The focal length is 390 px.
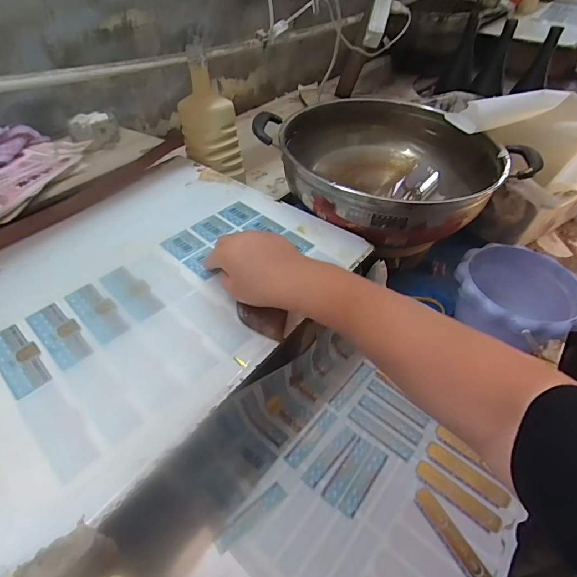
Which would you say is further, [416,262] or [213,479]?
[416,262]

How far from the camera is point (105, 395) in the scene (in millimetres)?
364

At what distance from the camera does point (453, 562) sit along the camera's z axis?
0.38 m

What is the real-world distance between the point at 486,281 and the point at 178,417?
47.9 centimetres

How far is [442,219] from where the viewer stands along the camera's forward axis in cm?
49.4

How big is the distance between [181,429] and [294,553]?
178 mm

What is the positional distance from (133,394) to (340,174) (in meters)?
0.47

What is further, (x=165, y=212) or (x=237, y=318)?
(x=165, y=212)

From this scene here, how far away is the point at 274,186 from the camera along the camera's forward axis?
2.559ft

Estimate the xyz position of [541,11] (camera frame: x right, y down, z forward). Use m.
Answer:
(1.036, -1.135, 1.582)

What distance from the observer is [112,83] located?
79.2 centimetres

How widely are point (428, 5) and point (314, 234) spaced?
3.871ft

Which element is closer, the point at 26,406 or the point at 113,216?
the point at 26,406

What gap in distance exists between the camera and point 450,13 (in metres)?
1.20

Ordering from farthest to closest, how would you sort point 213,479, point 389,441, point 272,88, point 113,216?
point 272,88, point 113,216, point 389,441, point 213,479

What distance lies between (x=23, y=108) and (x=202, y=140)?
32.8cm

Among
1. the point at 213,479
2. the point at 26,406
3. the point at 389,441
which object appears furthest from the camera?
the point at 389,441

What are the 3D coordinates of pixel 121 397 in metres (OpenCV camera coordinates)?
(-0.158, 0.103, 0.364)

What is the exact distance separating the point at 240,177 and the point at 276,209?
179 mm

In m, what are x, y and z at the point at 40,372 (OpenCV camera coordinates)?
(-0.244, 0.083, 0.378)

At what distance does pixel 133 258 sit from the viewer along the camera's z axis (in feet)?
1.60

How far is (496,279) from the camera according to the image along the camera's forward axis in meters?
0.57

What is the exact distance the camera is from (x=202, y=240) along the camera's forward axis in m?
0.51
